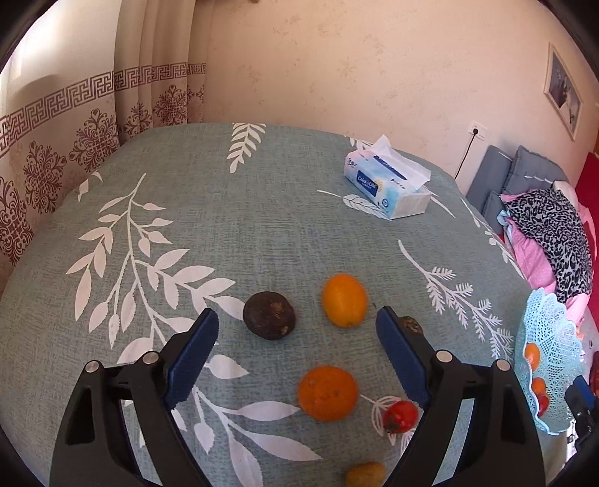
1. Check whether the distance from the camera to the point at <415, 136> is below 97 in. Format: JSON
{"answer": true}
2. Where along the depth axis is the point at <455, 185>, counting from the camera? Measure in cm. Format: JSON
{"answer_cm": 46.3}
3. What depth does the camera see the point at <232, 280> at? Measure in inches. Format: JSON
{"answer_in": 7.8}
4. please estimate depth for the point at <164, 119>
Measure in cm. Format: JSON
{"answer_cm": 54.7}
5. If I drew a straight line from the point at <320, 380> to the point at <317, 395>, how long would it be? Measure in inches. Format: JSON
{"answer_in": 0.4}
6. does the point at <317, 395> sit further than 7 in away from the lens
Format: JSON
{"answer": false}
